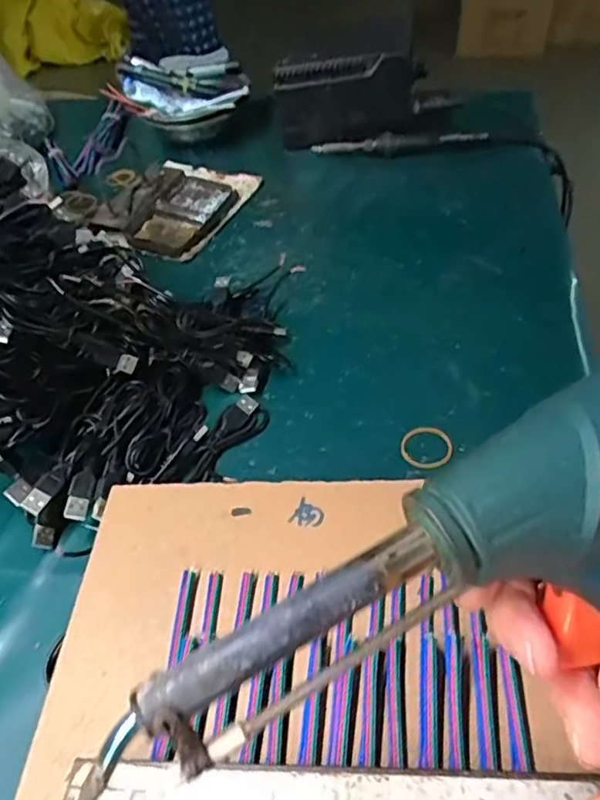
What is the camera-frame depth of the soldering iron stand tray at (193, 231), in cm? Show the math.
Opposite edges: (214, 170), (176, 262)
True span parallel to the image plane ≈ 9.9 cm
Apparent span = sqrt((214 - 176)^2 + (262 - 170)^2) = 100 px
Focal length ≈ 610 px
Distance = focal length * true span / apparent span = 610 * 9.9 / 100 = 60.4 cm
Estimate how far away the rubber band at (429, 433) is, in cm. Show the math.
Opposite edges: (399, 448), (453, 448)
True span parallel to the image plane ≈ 3.5 cm
Apparent span = 453 - 399 = 54 px
Distance = focal length * true span / apparent span = 610 * 3.5 / 54 = 39.5 cm
